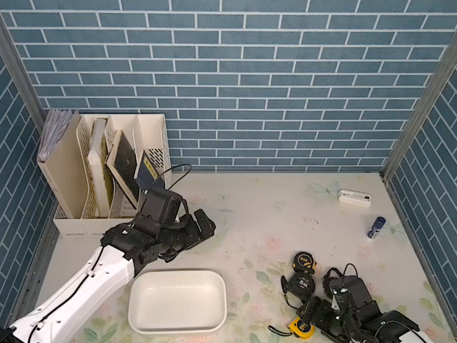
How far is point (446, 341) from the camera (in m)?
0.862
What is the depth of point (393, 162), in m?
1.216
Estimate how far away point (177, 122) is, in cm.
110.0
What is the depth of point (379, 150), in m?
1.202
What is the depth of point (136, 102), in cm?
104.7
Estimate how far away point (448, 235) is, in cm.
96.2
